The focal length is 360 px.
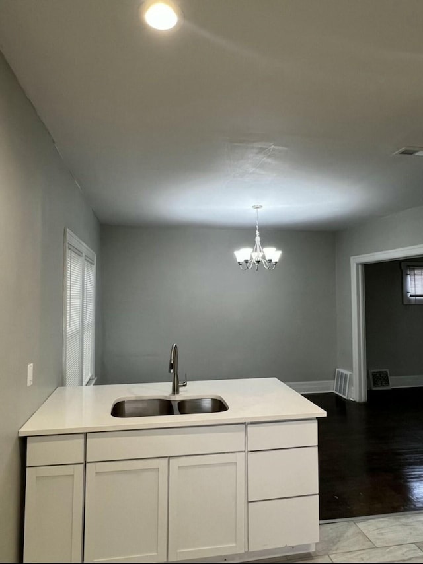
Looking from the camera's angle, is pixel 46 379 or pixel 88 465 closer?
pixel 88 465

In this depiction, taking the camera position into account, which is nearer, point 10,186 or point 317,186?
point 10,186

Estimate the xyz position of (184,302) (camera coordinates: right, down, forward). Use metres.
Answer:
(-0.41, 0.32, 5.54)

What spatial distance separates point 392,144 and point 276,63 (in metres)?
1.28

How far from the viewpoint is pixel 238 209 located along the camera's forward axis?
4.29 m

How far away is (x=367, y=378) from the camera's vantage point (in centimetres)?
623

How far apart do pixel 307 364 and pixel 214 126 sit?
14.9ft

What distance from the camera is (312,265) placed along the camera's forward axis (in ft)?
19.4

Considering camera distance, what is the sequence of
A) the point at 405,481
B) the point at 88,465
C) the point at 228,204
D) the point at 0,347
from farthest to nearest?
the point at 228,204, the point at 405,481, the point at 88,465, the point at 0,347

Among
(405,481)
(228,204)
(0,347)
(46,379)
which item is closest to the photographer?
(0,347)

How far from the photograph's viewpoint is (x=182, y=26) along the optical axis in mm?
1399

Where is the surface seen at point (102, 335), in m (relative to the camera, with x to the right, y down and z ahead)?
(-1.57, 0.77, 5.27)

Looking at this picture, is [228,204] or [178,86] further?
[228,204]

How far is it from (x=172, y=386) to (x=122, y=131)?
5.61ft

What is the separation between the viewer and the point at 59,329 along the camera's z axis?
263 cm

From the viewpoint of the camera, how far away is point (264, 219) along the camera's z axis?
4.90 m

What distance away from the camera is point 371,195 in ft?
12.1

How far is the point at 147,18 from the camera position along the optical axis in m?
1.35

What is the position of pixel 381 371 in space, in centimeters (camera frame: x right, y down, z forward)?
(292, 154, 627)

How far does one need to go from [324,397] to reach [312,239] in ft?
8.17

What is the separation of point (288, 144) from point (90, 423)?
2106mm

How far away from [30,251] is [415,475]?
137 inches

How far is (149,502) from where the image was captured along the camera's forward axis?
6.22ft
